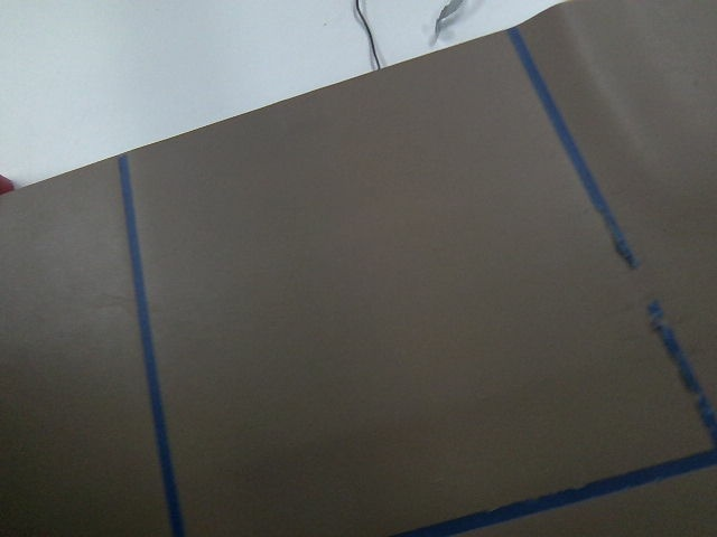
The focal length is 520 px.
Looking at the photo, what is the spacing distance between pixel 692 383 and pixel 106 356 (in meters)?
0.468

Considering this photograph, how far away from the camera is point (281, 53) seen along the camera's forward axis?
0.582m

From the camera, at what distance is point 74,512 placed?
1.383 ft

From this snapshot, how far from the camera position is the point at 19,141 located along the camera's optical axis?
61.4cm

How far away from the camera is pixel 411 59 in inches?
19.59

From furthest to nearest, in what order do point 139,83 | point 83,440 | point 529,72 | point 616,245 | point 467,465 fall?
1. point 139,83
2. point 529,72
3. point 83,440
4. point 616,245
5. point 467,465

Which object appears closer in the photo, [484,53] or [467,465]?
[467,465]

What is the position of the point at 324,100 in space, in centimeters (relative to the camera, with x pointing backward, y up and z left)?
(-49.9, 16.4, 3.3)

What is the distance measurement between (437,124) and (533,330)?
0.201 meters

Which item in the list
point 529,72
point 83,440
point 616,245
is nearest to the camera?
point 616,245

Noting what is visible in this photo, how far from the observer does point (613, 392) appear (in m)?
0.378

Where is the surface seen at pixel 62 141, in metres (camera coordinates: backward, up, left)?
(-0.602, 0.151, 0.343)

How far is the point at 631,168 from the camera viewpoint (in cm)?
42.6

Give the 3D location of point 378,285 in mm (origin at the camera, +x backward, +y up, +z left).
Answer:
(-434, -12, -16)

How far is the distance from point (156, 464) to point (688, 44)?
57.5 centimetres

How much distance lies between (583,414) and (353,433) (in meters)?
0.170

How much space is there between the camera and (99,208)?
50.7 cm

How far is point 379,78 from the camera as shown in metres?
0.496

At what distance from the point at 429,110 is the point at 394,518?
1.128ft

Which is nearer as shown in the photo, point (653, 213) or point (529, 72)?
point (653, 213)

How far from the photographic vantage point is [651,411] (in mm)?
369

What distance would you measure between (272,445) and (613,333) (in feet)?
0.900

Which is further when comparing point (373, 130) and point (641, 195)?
point (373, 130)
